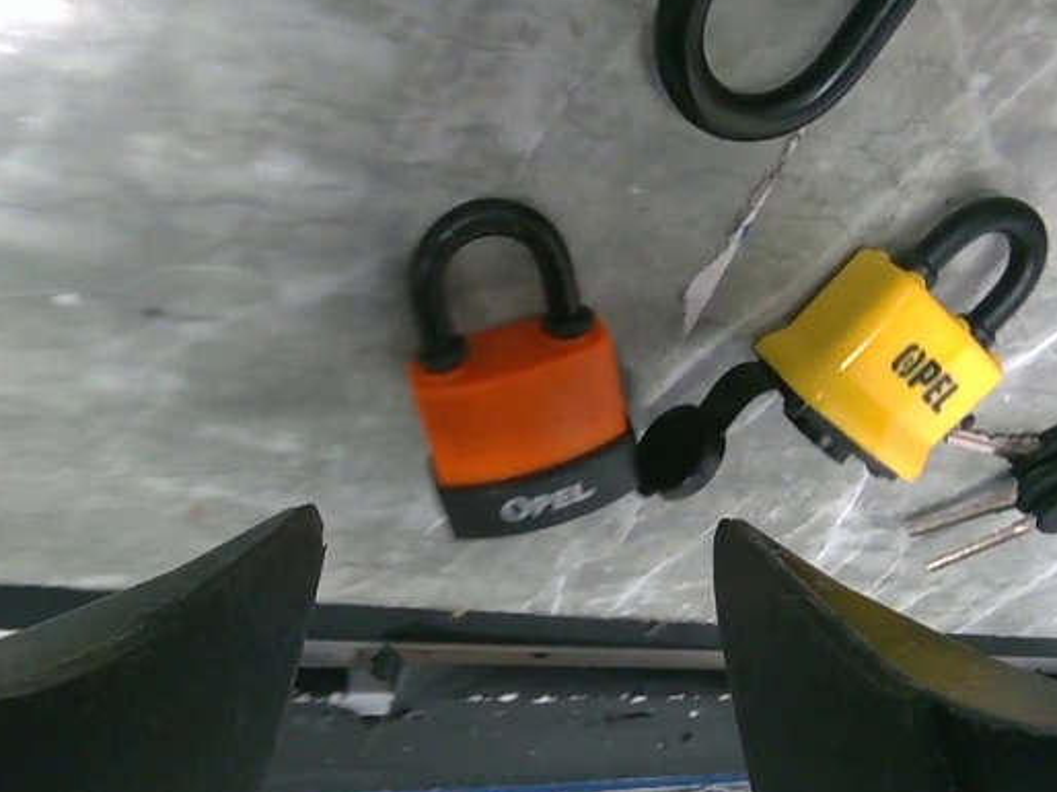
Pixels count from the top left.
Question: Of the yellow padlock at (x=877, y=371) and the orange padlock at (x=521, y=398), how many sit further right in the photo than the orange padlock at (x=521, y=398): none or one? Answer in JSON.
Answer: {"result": "one"}

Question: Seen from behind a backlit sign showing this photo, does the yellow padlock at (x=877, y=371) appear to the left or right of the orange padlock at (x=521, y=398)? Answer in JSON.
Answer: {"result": "left"}

